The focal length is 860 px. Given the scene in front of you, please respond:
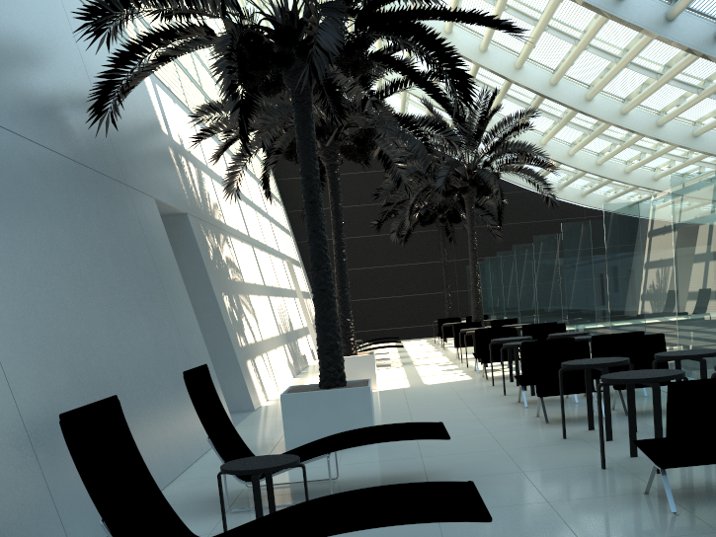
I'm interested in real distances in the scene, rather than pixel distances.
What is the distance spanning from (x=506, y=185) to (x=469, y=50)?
1308 centimetres

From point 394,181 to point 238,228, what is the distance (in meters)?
3.87

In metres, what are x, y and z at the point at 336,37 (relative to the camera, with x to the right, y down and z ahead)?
(-0.19, -2.12, 8.51)

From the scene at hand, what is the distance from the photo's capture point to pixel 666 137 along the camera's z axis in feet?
72.1

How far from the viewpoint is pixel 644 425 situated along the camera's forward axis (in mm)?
8863

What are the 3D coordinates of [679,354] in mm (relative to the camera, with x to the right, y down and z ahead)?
(3205, 842, 8376)

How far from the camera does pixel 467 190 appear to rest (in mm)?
22675

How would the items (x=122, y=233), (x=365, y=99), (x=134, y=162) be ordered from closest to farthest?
1. (x=122, y=233)
2. (x=134, y=162)
3. (x=365, y=99)

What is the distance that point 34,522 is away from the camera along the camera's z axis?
5.30m

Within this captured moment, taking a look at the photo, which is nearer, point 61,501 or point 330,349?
point 61,501

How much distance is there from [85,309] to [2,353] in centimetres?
192

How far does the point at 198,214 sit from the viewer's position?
15.1 metres

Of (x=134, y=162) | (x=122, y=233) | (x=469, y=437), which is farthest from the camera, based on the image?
(x=134, y=162)

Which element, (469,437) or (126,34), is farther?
(126,34)

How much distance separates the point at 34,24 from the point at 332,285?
13.1 ft

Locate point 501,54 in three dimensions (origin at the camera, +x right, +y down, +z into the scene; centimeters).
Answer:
(355, -519, 2216)

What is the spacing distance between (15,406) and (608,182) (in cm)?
2707

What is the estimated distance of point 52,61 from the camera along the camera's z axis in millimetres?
9587

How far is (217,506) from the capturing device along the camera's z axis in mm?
6967

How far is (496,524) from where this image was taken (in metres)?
5.54

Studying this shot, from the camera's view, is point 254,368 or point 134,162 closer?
point 134,162

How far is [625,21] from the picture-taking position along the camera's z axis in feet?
52.6

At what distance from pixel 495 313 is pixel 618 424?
17.3 m
